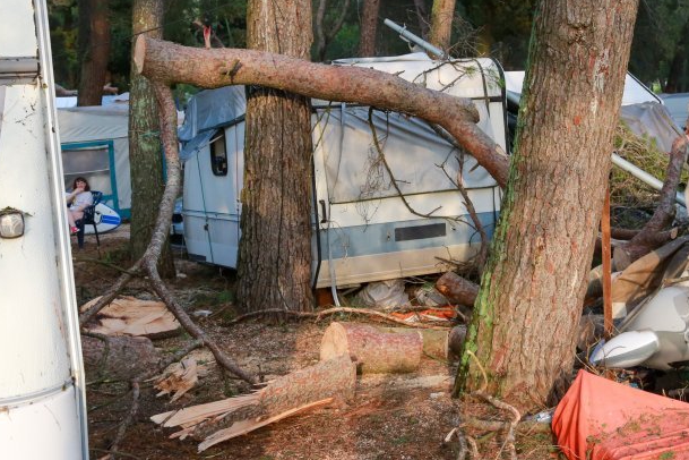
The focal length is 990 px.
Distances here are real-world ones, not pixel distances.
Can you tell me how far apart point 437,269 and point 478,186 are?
1.05 meters

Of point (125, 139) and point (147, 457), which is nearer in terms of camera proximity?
point (147, 457)

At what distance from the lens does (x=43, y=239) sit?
11.3 feet

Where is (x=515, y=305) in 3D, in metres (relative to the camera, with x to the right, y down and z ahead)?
(1.10, 0.48, 6.32)

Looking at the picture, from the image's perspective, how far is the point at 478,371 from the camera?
6.51 meters

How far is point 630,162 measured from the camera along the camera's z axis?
12.2 meters

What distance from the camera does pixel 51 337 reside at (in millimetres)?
3325

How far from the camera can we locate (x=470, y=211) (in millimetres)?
10474

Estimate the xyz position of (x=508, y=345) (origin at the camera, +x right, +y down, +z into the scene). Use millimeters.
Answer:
(1061, 743, 6349)

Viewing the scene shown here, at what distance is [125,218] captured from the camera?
874 inches

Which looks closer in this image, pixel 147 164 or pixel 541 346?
pixel 541 346

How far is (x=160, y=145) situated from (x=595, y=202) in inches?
304

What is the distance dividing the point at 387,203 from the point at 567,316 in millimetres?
4462

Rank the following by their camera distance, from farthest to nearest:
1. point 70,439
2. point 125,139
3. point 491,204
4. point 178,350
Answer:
point 125,139, point 491,204, point 178,350, point 70,439

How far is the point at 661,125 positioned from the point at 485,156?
646 cm

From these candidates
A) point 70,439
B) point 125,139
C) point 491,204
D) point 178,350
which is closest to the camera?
point 70,439

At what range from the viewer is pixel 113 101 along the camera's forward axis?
23.6m

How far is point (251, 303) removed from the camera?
1003 cm

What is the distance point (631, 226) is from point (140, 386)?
19.4 ft

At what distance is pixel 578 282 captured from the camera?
6316 millimetres

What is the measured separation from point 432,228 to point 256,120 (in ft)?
7.56

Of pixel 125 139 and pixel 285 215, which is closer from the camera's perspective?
pixel 285 215

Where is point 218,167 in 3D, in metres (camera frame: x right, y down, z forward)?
(-1.55, -0.78, 12.25)
